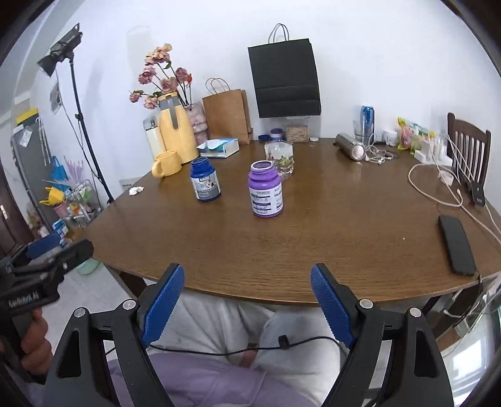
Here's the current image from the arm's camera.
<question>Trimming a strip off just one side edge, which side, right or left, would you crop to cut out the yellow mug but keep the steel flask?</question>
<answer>Left.</answer>
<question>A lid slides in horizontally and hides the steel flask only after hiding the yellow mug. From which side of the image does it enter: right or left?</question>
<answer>Left.</answer>
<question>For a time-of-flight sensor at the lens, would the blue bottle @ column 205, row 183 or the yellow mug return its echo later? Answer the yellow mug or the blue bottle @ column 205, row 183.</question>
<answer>The yellow mug.</answer>
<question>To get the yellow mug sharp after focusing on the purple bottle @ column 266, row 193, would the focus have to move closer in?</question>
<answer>No.</answer>
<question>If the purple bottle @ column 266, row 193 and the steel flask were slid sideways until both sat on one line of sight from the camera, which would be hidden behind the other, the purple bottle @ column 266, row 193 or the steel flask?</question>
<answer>The steel flask.</answer>
